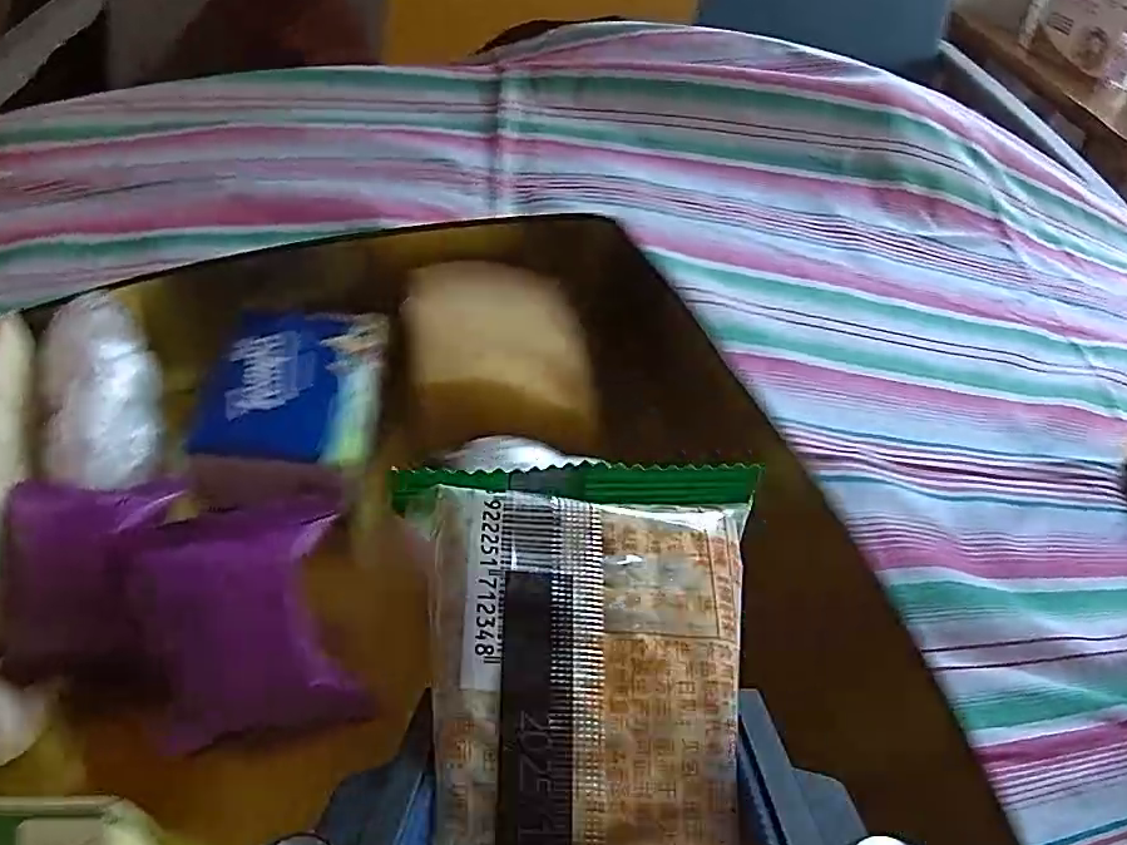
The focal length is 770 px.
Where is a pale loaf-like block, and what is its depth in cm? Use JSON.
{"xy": [494, 356], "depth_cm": 23.5}
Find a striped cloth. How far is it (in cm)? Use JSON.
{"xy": [983, 381], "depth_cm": 36.2}
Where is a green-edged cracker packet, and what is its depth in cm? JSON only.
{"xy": [594, 632], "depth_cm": 10.5}
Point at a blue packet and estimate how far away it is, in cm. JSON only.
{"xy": [287, 394], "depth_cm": 21.9}
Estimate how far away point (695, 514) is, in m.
0.115
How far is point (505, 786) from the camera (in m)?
0.096
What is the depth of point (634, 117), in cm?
44.2
